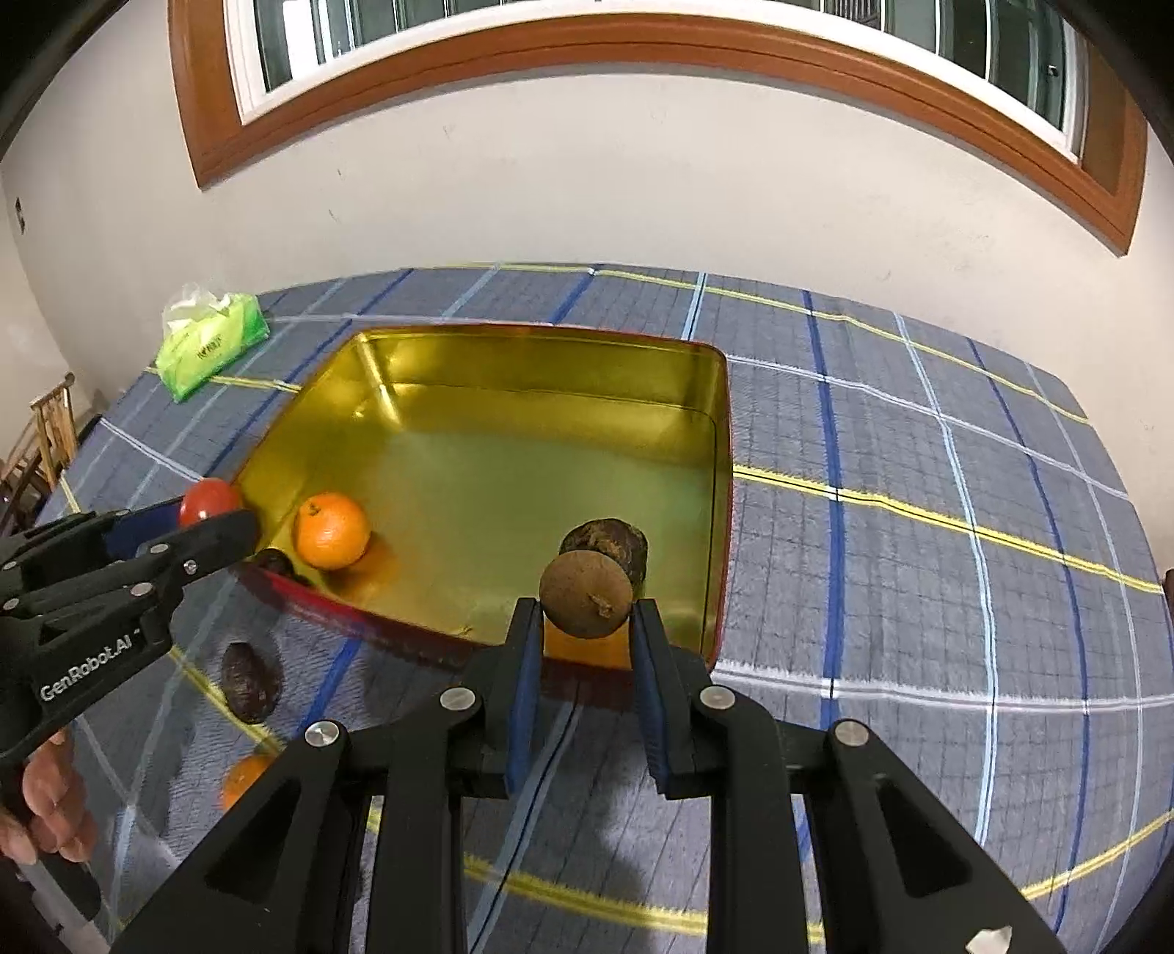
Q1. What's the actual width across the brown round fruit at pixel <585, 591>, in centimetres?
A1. I'd estimate 2.4 cm.

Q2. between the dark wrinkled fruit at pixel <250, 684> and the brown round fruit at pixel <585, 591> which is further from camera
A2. The more distant is the dark wrinkled fruit.

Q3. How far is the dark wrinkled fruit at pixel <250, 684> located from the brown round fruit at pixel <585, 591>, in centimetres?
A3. It comes to 16.0 cm.

